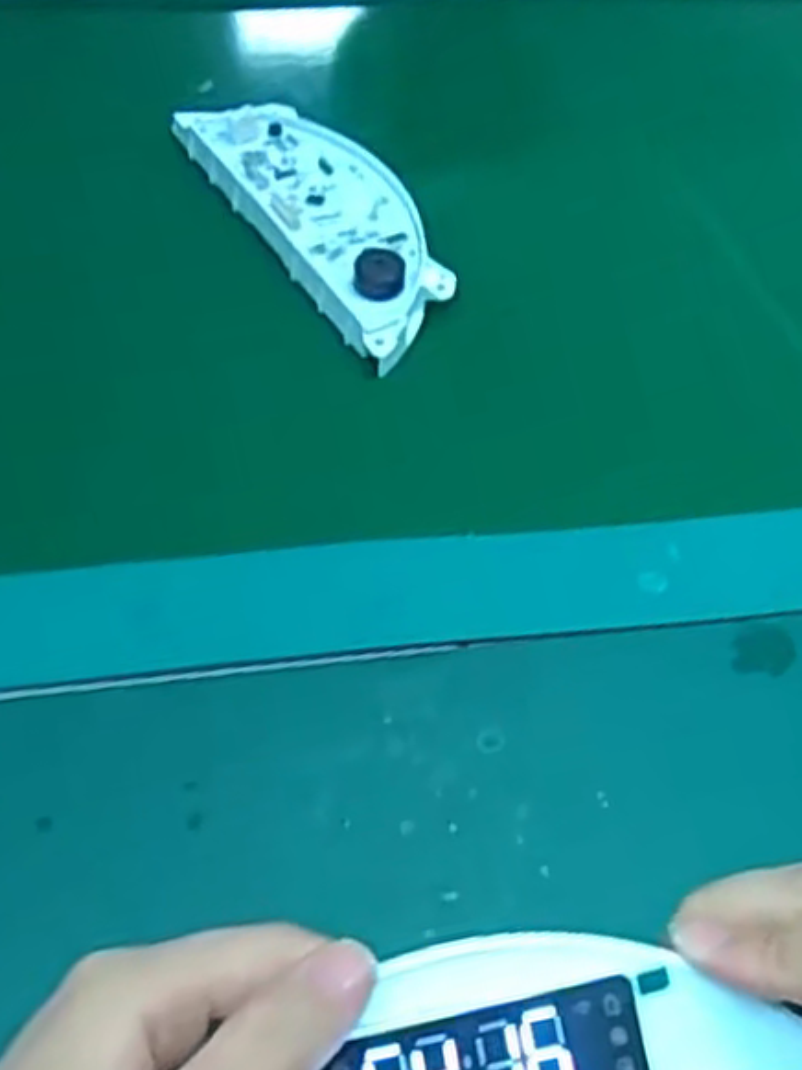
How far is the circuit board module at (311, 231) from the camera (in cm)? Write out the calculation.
Endpoints: (179, 111), (395, 366)
Real size ≈ 14.6 cm
Size in pixels = √((395 − 179)² + (366 − 111)²) = 334 px
Focal length ≈ 1210 px
Distance = focal length × real size / size in pixels = 1210 × 14.6 / 334 = 52.9 cm
